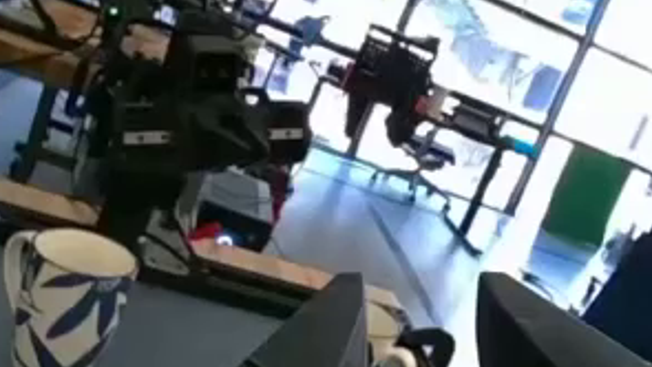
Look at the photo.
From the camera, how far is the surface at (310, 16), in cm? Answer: 413.3
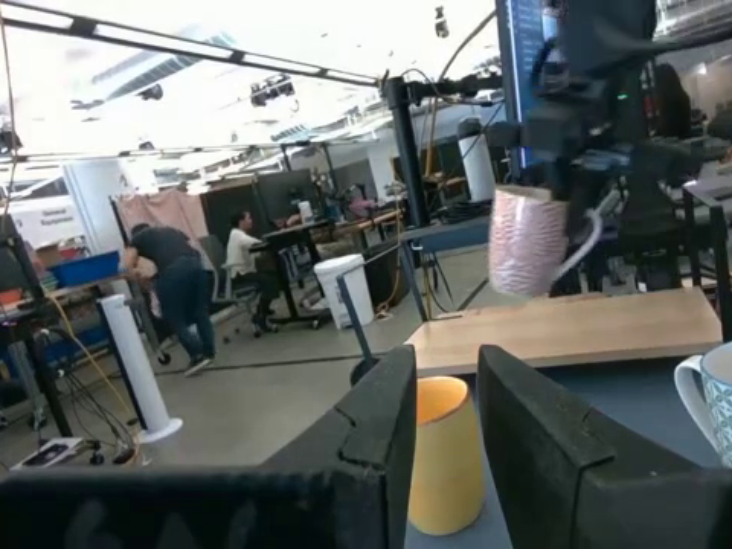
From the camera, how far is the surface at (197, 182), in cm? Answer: 493.0
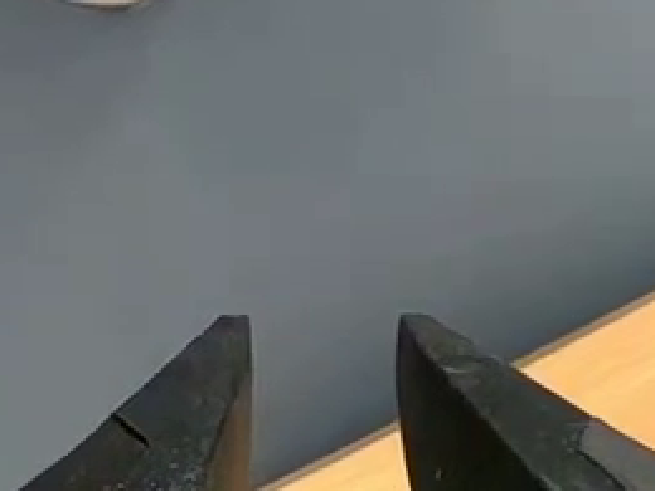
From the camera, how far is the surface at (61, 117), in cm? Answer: 31.1
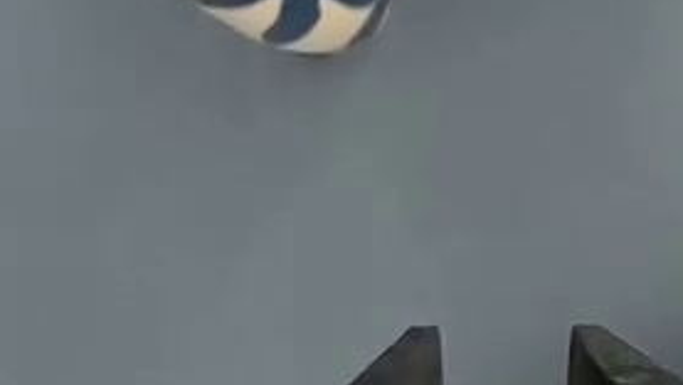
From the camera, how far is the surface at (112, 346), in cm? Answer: 34.4
